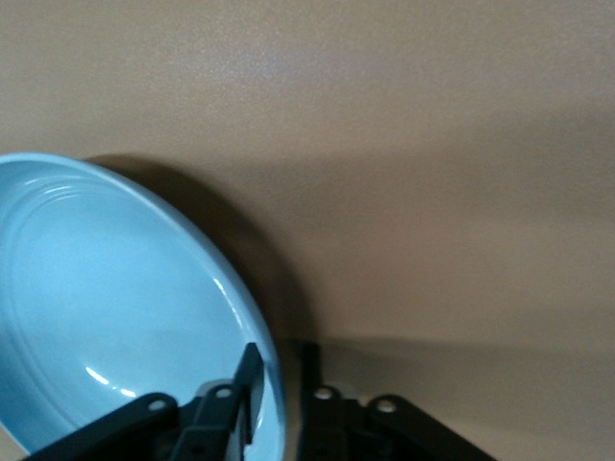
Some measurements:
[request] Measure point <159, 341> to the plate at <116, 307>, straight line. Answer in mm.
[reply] It's about 27 millimetres.
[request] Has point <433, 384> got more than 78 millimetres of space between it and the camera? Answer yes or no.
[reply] yes
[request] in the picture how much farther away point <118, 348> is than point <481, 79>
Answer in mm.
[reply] Around 82 millimetres deeper.
